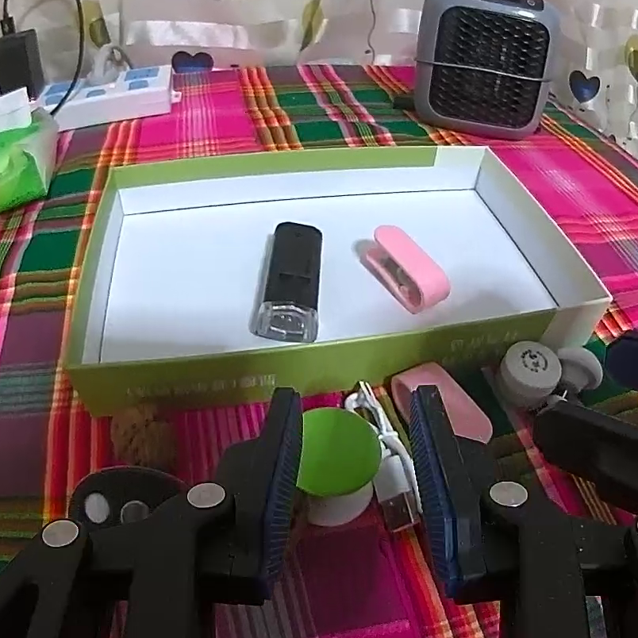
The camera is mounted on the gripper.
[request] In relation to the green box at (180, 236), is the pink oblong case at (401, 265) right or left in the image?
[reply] Right
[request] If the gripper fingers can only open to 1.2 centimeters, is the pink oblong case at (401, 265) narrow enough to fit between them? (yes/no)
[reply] No
